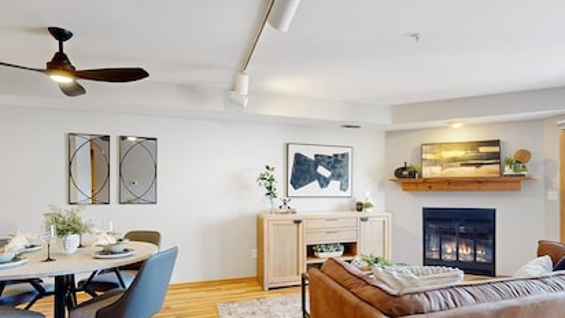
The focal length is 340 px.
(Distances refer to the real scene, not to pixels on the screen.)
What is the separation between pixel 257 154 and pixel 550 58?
334 centimetres

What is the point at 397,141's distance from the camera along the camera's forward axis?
5.11 m

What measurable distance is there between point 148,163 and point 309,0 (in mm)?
2973

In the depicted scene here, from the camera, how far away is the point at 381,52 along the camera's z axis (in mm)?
2894

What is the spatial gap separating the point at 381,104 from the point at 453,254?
2.39 meters

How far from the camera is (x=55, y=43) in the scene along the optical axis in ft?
9.67

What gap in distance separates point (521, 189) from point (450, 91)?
1716mm

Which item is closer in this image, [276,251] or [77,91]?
[77,91]

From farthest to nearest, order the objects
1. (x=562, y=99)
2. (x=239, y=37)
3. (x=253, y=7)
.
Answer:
(x=562, y=99), (x=239, y=37), (x=253, y=7)

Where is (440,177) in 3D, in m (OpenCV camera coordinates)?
(2.24, 0.27, 4.60)

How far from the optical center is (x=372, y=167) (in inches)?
202

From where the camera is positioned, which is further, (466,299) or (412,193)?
(412,193)

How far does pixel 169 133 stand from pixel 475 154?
404 cm

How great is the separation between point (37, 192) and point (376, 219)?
4.03m

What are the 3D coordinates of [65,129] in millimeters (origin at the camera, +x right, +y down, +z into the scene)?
(-2397, -304, 4100)

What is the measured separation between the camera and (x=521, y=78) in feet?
11.3

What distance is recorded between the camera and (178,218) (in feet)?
14.3

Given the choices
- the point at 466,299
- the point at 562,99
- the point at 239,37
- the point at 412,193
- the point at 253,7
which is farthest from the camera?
the point at 412,193

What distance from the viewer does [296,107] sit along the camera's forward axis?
431 cm

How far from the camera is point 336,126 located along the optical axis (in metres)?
4.93

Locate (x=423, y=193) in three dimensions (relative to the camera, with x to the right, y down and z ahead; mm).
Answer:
(2107, 528, 4882)

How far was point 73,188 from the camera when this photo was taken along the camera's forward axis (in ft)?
13.4

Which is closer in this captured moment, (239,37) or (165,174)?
(239,37)
